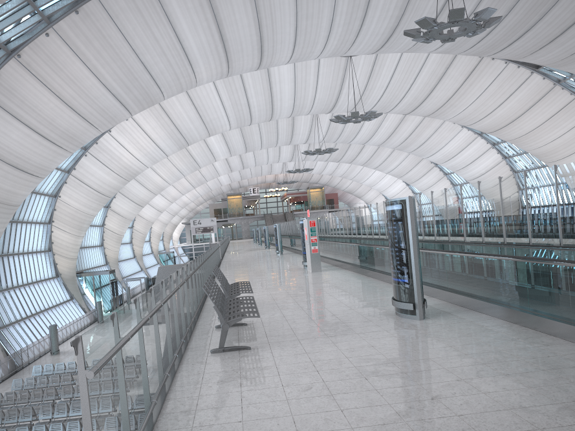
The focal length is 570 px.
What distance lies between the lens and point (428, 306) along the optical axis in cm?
990

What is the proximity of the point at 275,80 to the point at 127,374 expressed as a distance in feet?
140

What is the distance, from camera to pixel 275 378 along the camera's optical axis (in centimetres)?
601

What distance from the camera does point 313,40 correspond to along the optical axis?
32.0m

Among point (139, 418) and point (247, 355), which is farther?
point (247, 355)

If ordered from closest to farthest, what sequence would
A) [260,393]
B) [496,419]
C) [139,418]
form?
[496,419] < [139,418] < [260,393]

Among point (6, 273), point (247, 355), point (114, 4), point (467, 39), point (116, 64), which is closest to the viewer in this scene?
point (247, 355)

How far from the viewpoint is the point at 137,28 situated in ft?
87.7

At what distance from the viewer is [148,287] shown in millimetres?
53274

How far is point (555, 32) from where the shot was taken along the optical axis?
3260 cm

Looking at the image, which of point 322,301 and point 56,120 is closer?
point 322,301

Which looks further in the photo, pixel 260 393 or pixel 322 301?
pixel 322 301

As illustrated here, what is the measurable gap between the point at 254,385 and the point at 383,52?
33.7m

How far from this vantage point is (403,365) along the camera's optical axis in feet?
20.0

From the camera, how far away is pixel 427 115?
54261 mm

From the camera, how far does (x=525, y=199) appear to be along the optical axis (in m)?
10.4

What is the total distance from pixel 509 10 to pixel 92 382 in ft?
107

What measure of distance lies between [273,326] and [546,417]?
546 centimetres

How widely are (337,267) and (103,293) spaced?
37970mm

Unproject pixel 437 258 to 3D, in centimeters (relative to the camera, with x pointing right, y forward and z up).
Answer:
(283, 1086, -82)

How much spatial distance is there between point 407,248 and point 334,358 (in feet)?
8.86

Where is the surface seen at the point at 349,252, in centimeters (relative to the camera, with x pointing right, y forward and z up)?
(207, 1912, -123)

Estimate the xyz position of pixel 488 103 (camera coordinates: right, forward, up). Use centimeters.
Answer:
(1726, 4966, 959)
